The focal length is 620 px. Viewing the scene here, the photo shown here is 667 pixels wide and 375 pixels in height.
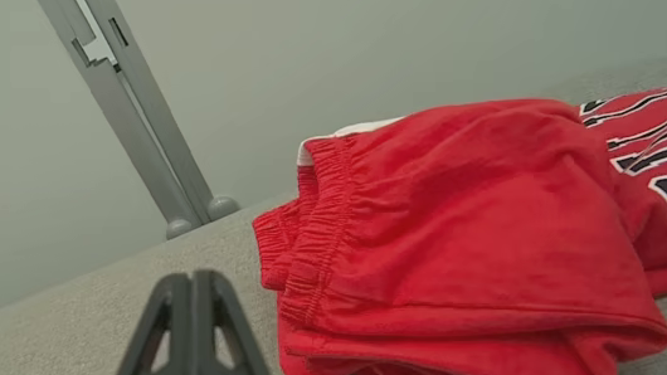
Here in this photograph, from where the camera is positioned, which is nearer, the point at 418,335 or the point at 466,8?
the point at 418,335

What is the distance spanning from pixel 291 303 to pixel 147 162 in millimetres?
477

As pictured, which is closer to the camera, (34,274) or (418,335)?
(418,335)

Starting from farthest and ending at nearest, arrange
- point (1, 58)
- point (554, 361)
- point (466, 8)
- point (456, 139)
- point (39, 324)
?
point (466, 8) → point (1, 58) → point (39, 324) → point (456, 139) → point (554, 361)

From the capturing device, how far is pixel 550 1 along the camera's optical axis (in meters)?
0.745

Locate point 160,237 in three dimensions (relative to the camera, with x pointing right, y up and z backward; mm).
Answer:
(-213, -61, -755)

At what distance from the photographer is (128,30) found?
2.116ft

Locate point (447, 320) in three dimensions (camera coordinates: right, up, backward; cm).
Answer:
(4.3, -5.2, -25.5)

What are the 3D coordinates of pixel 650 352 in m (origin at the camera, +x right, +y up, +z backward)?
(0.110, -0.059, -0.247)

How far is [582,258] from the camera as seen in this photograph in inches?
9.90

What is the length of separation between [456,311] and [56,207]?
0.587m

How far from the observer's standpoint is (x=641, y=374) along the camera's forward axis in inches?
10.29

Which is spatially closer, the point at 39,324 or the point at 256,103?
the point at 39,324

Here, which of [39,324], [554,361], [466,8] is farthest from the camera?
[466,8]

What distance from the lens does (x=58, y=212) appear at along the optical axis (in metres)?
0.707

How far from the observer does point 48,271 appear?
0.736 meters

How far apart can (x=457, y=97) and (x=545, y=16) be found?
0.385 ft

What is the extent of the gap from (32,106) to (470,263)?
1.828ft

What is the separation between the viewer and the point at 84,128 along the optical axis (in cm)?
67.3

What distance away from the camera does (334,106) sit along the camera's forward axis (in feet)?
2.437

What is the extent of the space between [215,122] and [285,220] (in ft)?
1.324

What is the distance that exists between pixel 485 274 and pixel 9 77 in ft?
1.875

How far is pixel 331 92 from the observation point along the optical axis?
73.3 cm
